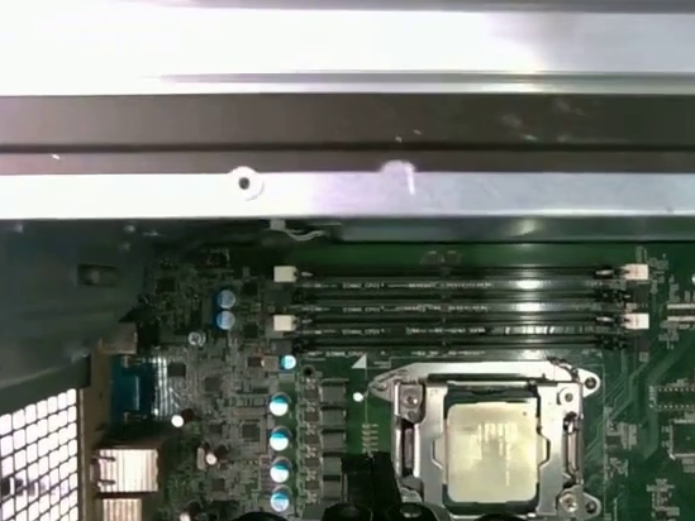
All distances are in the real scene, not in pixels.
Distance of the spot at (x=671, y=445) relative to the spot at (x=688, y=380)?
31 mm
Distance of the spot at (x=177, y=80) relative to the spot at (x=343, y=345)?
155 mm
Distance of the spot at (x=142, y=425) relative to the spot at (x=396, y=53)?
212 mm
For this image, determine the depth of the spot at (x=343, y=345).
221 mm
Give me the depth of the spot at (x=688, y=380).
226 mm
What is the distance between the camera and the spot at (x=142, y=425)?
211 mm
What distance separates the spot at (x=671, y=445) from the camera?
224 mm
